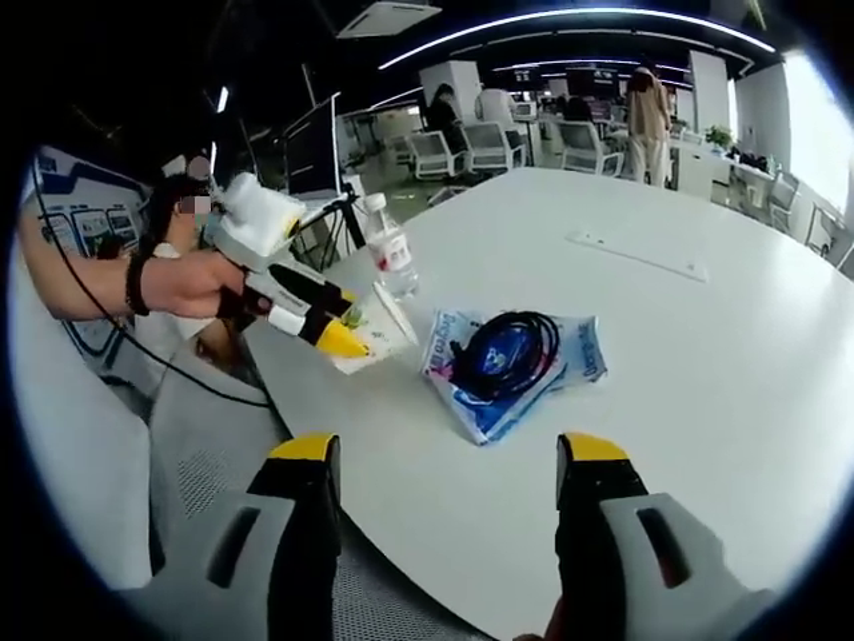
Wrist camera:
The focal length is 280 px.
the bottle seen at <387, 239> width, estimated (cm) = 5.5
